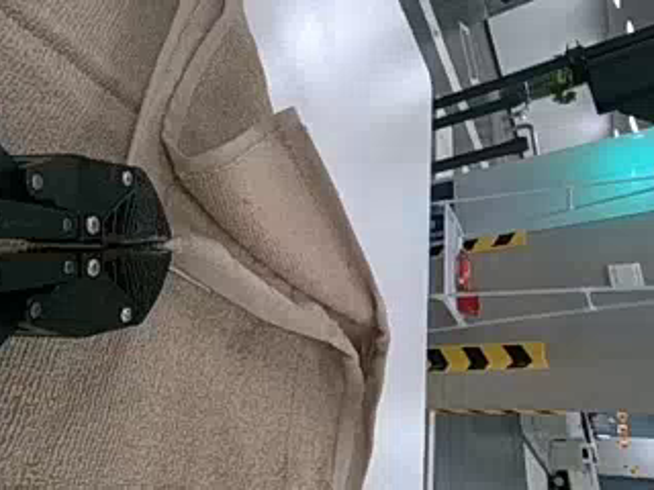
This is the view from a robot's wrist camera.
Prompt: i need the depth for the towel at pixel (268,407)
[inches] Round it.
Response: It's about 11 in away.

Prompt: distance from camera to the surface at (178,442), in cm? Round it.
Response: Roughly 21 cm from the viewpoint.

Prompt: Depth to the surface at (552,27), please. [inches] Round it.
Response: Estimated at 363 in.

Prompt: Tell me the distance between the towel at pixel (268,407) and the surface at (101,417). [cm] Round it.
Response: 11 cm or so.

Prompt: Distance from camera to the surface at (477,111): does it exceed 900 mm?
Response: Yes

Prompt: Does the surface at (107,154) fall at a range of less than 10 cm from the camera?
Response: No

